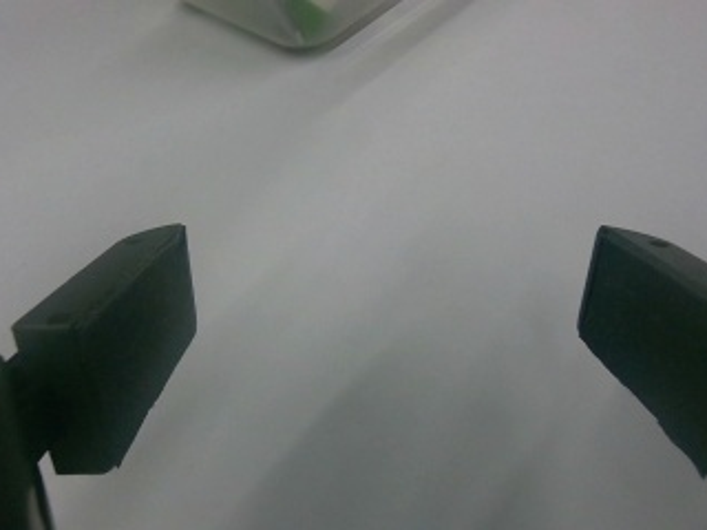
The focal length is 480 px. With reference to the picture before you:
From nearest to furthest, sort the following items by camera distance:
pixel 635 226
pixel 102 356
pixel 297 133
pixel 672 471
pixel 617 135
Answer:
pixel 102 356, pixel 672 471, pixel 635 226, pixel 617 135, pixel 297 133

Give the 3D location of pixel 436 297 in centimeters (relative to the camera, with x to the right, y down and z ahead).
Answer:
(2.4, 0.9, 14.0)

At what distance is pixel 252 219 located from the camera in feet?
0.560

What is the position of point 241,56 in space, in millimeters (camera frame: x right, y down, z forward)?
(-55, -103, 236)

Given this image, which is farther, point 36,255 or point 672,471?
point 36,255

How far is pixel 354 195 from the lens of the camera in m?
0.169

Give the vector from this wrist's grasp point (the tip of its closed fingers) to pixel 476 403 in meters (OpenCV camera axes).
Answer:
(0.021, 0.033, 0.010)

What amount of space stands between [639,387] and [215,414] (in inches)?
3.99

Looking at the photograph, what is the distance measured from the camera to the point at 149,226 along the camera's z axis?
0.178m

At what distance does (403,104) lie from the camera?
0.635 ft

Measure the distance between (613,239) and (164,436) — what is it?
0.119 m

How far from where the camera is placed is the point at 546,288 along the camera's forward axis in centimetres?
13.6

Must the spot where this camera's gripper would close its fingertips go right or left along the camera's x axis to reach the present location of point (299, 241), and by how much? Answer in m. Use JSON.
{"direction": "left", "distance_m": 0.028}

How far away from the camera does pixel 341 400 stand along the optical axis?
127mm

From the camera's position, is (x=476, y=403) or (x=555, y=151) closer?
(x=476, y=403)

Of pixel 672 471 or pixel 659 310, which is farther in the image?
pixel 672 471

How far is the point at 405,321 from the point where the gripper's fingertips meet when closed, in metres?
0.030

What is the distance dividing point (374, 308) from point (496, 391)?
4.1cm

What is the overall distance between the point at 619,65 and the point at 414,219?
0.109 m

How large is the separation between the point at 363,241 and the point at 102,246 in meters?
0.097

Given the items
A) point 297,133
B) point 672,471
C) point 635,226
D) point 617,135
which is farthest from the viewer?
point 297,133

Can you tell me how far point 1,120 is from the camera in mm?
240

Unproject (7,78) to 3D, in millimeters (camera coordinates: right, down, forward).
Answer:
(-192, -104, 265)

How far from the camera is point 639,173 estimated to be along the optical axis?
0.154m

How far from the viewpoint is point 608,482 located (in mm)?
106

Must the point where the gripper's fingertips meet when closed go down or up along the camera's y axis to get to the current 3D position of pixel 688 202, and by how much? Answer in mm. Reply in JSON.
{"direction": "up", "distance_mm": 21}

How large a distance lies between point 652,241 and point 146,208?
0.165 m
